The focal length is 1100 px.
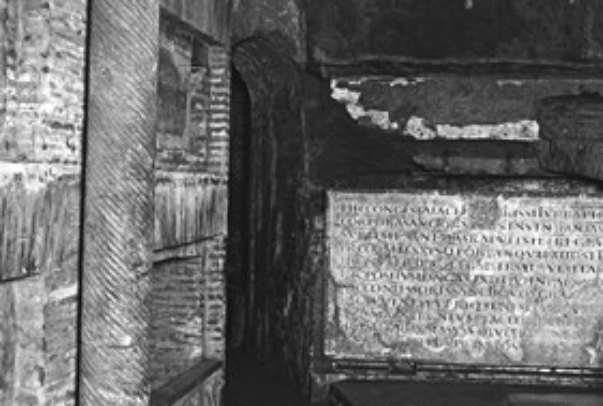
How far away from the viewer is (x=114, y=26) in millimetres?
5012

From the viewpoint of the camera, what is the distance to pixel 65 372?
513cm

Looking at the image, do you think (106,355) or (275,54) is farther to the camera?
(275,54)

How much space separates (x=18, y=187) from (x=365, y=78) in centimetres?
472

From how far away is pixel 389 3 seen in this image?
8842mm

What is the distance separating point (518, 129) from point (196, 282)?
9.64ft

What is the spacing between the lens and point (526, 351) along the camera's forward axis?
8.49 meters

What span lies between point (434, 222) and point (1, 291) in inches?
174

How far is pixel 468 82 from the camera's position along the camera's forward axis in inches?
351

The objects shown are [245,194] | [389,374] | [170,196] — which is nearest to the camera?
[170,196]

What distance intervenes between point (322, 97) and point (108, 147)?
13.7 feet

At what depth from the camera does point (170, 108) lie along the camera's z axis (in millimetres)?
7218

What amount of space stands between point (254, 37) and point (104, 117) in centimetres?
391

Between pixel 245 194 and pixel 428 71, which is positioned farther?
pixel 245 194

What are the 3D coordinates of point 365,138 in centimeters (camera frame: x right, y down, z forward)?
(53, -53, 898)

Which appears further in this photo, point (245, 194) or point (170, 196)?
point (245, 194)

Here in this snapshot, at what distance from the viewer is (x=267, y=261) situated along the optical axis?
377 inches

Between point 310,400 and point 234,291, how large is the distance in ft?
7.89

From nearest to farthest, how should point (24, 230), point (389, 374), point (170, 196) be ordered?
point (24, 230) → point (170, 196) → point (389, 374)

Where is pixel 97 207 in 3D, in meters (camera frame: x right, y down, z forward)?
(-0.91, 0.02, 5.05)

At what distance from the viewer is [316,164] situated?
8.93m

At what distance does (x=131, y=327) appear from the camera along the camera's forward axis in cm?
511

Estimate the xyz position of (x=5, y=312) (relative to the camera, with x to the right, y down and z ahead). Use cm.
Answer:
(-125, 46, 481)
